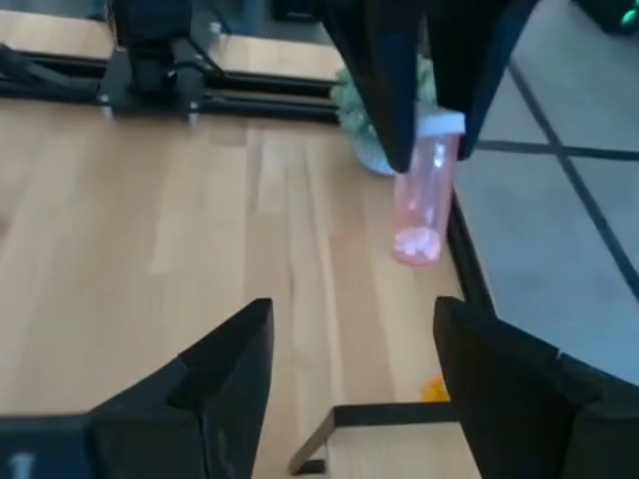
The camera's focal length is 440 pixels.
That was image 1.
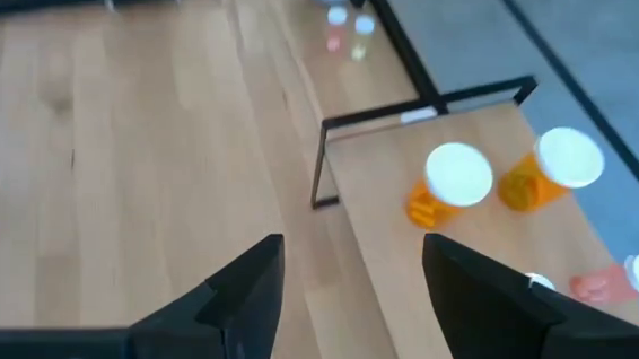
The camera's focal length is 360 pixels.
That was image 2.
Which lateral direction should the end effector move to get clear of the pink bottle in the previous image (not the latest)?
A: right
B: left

B

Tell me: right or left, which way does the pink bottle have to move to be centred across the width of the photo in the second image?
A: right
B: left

B

